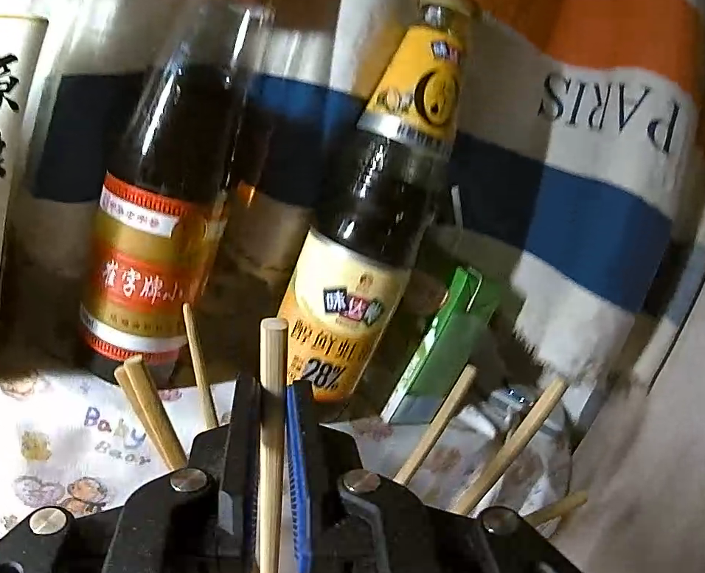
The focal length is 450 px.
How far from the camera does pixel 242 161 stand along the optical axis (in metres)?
0.236

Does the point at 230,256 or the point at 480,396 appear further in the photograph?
the point at 480,396

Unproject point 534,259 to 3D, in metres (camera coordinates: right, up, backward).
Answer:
(0.129, 0.018, -0.301)

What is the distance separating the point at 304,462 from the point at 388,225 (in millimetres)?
147

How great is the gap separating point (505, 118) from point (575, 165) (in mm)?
57

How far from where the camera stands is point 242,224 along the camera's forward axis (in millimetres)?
244

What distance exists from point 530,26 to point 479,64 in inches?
2.19

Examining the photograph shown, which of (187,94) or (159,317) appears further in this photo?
(159,317)

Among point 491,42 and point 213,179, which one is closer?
point 213,179

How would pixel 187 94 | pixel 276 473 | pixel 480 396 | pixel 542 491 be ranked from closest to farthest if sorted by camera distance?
pixel 276 473, pixel 187 94, pixel 480 396, pixel 542 491

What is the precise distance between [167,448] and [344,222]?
0.130 m

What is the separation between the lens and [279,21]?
0.216 metres

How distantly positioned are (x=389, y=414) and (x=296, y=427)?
19.2 centimetres

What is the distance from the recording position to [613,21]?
9.30 inches

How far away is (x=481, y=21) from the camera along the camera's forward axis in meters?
0.229

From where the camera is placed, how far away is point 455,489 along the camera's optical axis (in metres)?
0.319

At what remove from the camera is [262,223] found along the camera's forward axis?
0.785 ft

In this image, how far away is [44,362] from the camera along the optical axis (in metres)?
0.182

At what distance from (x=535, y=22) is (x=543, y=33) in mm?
13

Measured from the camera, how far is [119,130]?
0.579 ft

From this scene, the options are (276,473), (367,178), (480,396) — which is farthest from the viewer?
(480,396)

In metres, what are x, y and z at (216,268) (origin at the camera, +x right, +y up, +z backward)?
(-0.077, 0.010, -0.250)

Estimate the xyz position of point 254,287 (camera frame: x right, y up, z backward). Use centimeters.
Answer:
(-5.5, 0.0, -25.2)
